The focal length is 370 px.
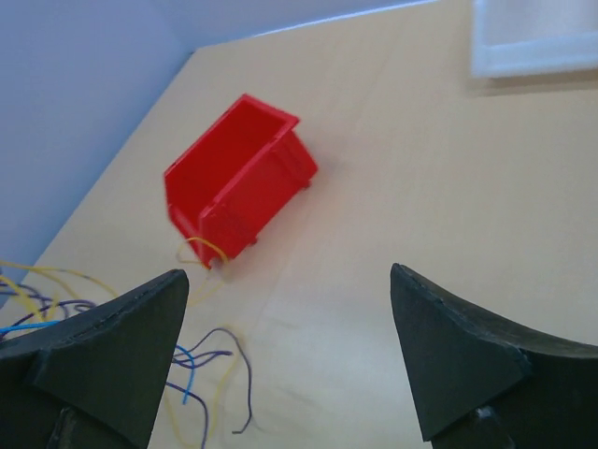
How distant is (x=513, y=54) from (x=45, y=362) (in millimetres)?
411

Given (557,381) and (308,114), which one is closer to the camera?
(557,381)

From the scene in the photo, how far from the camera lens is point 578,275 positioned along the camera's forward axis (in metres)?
0.258

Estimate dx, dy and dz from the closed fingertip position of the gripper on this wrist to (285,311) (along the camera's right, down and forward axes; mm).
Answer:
(-9, 61, 205)

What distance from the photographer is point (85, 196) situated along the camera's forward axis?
694 millimetres

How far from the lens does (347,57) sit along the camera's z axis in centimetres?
53.5

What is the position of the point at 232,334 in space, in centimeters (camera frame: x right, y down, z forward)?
(-6.9, 10.7, 36.9)

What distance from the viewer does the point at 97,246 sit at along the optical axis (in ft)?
1.892

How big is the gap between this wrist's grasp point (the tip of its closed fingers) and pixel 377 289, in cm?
19.1

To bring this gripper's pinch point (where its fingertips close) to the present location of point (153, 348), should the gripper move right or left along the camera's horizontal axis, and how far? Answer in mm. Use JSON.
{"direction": "left", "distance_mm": 40}

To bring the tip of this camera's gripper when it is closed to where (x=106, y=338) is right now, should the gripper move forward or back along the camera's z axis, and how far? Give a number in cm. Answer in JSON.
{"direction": "back", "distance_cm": 6.2}

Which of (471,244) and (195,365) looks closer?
(471,244)

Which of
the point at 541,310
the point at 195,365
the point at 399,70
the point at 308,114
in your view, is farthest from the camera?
the point at 308,114

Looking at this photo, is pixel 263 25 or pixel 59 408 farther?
pixel 263 25

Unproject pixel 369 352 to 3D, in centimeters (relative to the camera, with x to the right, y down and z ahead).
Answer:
(5.5, 10.1, 29.7)

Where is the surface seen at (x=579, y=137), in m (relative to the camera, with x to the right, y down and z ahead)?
(0.238, -0.077, 0.311)

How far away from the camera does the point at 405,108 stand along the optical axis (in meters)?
0.426

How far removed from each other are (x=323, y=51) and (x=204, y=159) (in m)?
0.272

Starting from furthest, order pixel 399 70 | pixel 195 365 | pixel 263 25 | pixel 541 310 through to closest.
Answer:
1. pixel 263 25
2. pixel 399 70
3. pixel 195 365
4. pixel 541 310

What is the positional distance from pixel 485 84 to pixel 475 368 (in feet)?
1.297

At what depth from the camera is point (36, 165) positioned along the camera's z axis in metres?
0.664

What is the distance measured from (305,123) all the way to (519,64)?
253 mm

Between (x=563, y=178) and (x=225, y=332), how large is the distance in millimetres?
335

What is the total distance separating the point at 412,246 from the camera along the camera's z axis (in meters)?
0.329

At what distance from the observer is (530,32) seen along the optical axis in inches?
15.40

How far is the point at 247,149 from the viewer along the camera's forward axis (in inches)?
19.05
